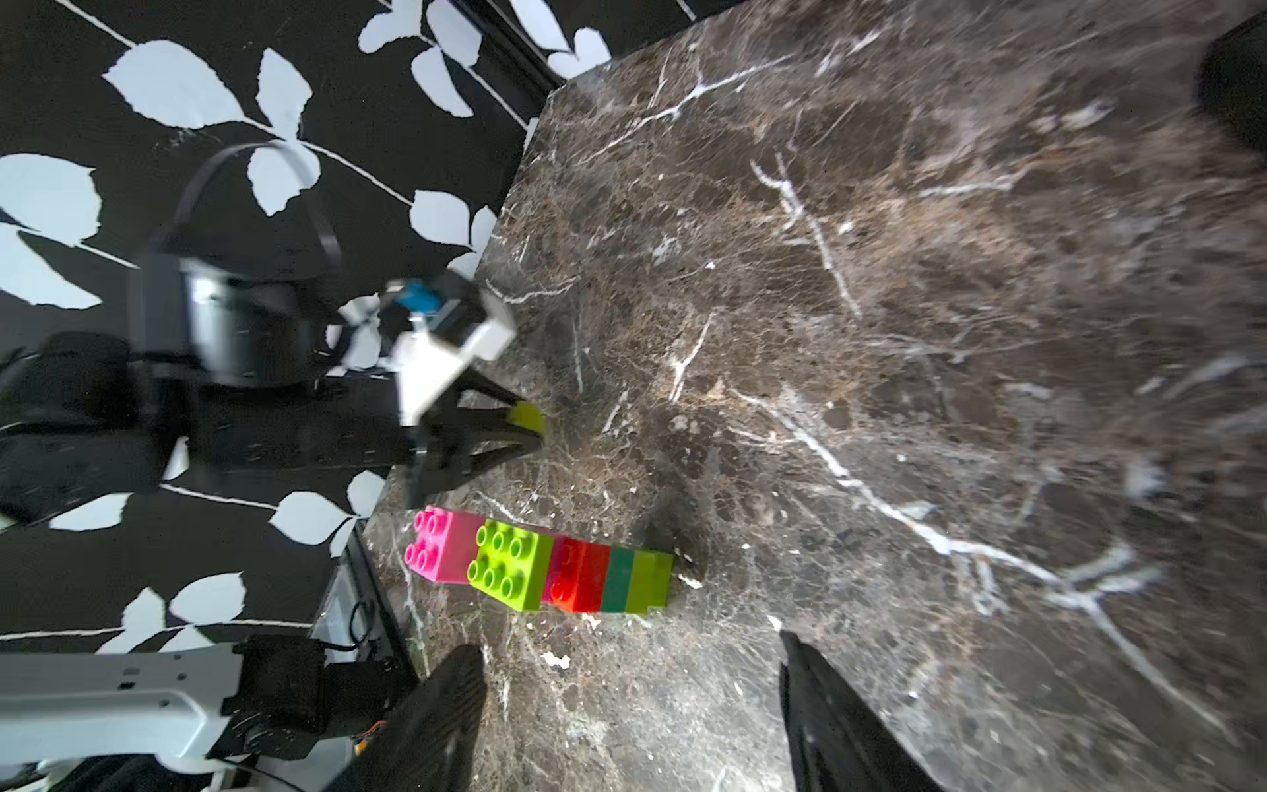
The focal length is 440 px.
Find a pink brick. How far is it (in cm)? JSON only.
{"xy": [442, 554], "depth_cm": 21.7}
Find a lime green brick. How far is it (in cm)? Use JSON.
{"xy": [508, 570], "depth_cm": 20.8}
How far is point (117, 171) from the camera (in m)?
0.478
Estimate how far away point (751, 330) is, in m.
0.308
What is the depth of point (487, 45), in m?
0.660
